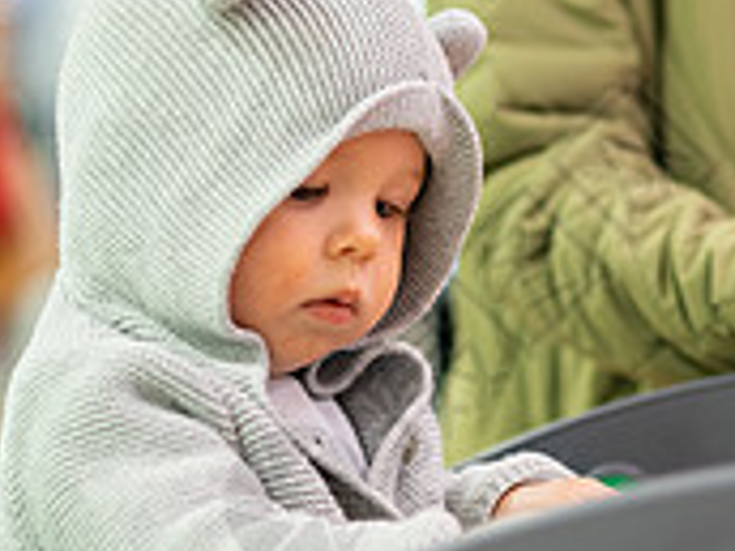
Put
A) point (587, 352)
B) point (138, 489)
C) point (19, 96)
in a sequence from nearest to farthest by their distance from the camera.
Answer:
point (138, 489) < point (587, 352) < point (19, 96)

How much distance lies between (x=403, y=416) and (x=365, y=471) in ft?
0.14

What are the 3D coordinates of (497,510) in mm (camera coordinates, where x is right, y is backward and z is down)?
(69, -1405, 124)

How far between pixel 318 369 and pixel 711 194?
0.42 m

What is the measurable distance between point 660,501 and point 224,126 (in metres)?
0.45

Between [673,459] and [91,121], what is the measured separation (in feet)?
1.43

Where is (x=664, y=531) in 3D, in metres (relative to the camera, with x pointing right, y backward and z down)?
(0.10, -0.92, 0.09)

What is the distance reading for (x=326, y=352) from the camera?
1410 mm

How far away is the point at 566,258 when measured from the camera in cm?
167

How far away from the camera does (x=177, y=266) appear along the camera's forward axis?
1323 millimetres

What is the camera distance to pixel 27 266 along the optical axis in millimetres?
6660

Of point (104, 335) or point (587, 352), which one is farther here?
point (587, 352)

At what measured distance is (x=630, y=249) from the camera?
1.62 metres

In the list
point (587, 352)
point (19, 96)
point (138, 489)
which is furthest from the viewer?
point (19, 96)

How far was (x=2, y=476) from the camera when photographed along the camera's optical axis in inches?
52.5

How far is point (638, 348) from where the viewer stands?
170 cm

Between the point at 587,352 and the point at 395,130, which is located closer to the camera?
the point at 395,130

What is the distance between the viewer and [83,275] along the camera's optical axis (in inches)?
54.5

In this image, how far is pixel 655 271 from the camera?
161cm

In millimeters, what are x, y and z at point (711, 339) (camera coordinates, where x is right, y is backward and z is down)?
(210, -1621, 39)

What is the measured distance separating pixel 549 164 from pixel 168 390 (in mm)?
461

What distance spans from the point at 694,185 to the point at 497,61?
16 cm
